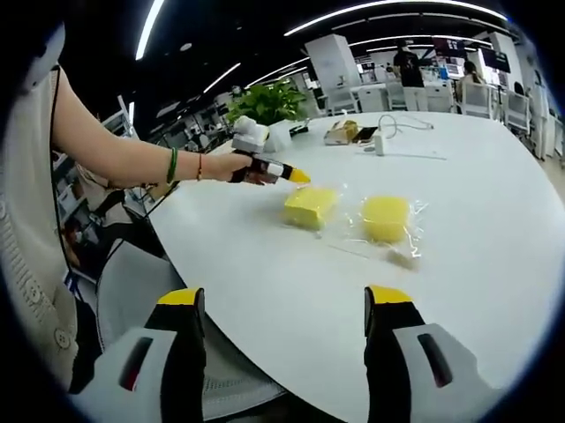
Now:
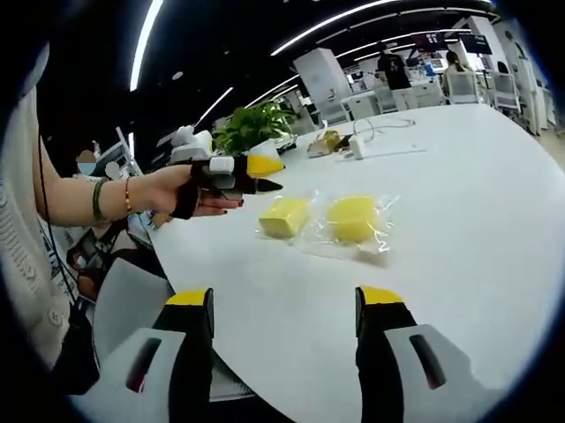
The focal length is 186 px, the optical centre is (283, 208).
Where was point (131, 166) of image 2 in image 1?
[129, 137]
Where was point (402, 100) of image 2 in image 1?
[413, 98]
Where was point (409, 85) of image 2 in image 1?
[422, 85]
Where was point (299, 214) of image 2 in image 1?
[328, 207]
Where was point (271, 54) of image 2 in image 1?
[284, 34]
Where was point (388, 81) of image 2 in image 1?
[402, 77]
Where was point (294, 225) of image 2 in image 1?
[323, 217]
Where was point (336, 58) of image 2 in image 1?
[350, 46]
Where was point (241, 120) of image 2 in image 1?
[257, 97]
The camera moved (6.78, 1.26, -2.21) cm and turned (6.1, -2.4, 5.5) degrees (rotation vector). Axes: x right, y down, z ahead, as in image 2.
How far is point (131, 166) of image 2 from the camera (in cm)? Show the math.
Match in image 1: (129, 137)
Lens distortion: too large to triangulate
Depth ≈ 176.9 cm
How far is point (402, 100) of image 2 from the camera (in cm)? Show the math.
Match in image 1: (413, 98)
Lens distortion: too large to triangulate
Depth ≈ 194.2 cm
